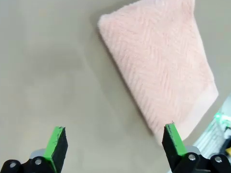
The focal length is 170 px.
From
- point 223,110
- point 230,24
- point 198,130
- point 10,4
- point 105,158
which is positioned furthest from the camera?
point 223,110

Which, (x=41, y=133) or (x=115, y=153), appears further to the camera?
(x=115, y=153)

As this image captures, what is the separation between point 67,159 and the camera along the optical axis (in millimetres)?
266

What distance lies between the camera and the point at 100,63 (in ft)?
0.947

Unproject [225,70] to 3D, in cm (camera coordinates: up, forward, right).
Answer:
(5.0, 49.4, 36.1)

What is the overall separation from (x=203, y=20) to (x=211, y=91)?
0.213 m

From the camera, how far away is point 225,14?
50.2cm

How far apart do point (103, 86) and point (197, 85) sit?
0.607ft

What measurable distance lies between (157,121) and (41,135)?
0.193 m

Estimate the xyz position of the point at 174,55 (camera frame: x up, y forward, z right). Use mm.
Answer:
(53, 287, 101)

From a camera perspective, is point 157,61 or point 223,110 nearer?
point 157,61

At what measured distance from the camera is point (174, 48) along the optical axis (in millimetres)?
287

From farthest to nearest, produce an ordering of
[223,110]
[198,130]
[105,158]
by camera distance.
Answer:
1. [223,110]
2. [198,130]
3. [105,158]

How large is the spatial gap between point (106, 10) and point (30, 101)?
198mm

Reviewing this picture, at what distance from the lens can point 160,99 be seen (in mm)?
279

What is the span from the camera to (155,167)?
14.26 inches

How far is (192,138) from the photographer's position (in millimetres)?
420

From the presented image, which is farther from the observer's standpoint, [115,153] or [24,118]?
[115,153]

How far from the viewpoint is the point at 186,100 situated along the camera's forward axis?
30.4 cm

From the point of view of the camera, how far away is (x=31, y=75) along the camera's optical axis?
23.7 cm

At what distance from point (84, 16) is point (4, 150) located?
25.0cm

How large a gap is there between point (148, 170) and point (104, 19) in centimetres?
31.7

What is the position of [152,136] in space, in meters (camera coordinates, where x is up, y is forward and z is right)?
(-0.105, 0.349, 0.077)
